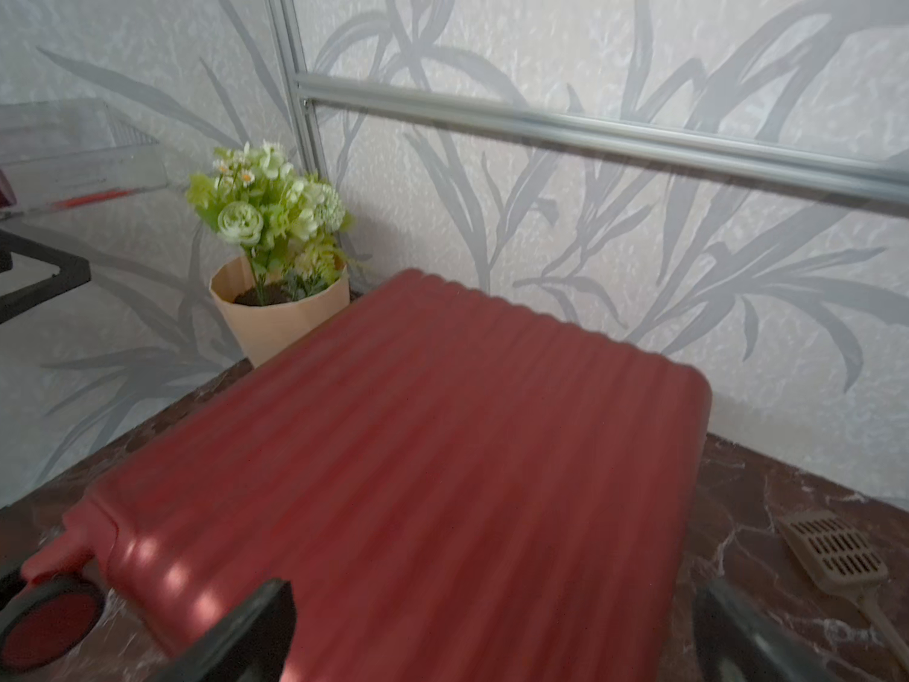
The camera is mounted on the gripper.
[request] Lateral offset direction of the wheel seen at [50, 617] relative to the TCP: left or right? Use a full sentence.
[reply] To center on the wheel seen at [50, 617], the arm must translate left.
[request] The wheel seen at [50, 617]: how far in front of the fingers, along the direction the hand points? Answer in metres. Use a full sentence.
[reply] Looking down the gripper's axis, the fingertips are behind the wheel seen at [50, 617] by 0.10m.
